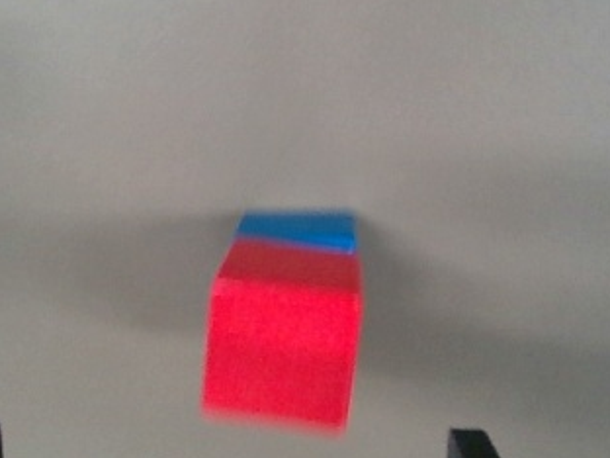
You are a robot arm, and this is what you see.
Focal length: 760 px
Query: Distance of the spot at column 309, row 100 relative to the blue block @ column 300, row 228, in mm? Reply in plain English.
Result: I'd say 56 mm.
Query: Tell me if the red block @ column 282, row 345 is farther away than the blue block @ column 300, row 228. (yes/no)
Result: No.
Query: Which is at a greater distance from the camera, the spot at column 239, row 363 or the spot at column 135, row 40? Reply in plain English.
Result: The spot at column 135, row 40 is the farther one.
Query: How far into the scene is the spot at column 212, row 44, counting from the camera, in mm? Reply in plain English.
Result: I'd say 325 mm.
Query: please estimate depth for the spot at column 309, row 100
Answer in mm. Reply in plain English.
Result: Close to 330 mm.
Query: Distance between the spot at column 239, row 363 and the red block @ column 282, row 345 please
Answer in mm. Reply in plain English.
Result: 16 mm
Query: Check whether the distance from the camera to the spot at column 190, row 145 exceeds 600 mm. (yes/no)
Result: No.
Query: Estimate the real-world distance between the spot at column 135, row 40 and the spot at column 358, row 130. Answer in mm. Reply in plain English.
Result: Roughly 106 mm in a straight line.
